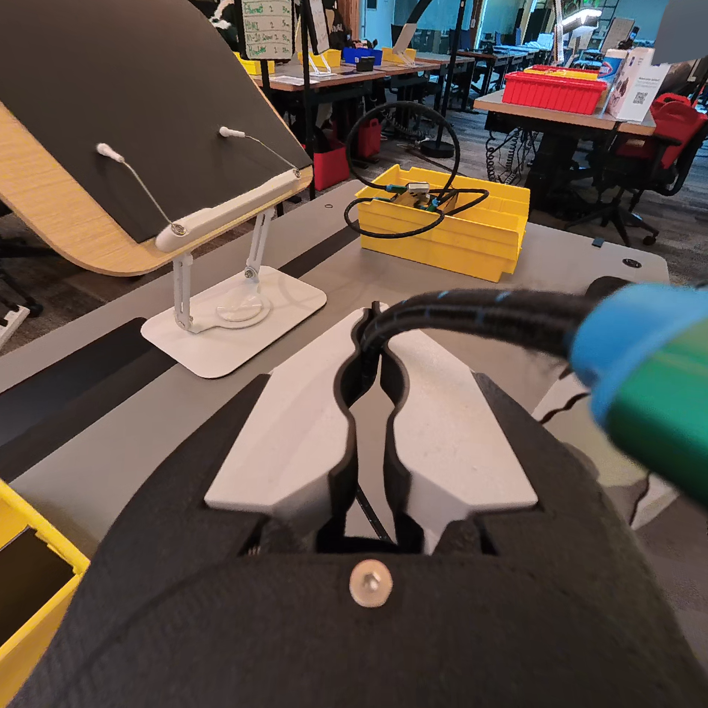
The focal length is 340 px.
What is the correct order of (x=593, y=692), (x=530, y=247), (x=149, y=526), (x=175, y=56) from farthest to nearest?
(x=530, y=247), (x=175, y=56), (x=149, y=526), (x=593, y=692)

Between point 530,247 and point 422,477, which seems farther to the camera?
point 530,247

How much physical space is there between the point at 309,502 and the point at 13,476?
417mm

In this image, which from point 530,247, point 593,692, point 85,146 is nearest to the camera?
point 593,692

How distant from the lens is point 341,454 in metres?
0.073

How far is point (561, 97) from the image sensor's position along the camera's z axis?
1437 mm

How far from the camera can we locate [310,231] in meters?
0.711

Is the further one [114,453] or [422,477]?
[114,453]

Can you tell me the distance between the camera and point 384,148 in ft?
12.122

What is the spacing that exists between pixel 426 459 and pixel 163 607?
0.048m

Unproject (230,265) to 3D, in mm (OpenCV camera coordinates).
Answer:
(-213, -154, 611)

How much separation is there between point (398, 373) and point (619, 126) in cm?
189.6

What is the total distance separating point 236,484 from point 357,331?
0.061 meters

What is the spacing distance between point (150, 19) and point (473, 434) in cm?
56.0

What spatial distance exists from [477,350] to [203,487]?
450mm

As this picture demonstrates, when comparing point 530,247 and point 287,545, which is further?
point 530,247

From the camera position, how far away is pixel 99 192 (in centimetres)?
30.1

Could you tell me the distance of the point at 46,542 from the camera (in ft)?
0.788

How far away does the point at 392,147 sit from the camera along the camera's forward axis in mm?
3750

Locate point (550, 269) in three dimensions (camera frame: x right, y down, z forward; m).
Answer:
(0.378, -0.161, 0.633)

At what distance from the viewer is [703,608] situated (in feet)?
0.866

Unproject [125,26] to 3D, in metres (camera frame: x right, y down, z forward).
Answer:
(-0.237, -0.341, 0.366)

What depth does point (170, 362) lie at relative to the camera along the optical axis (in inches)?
17.55
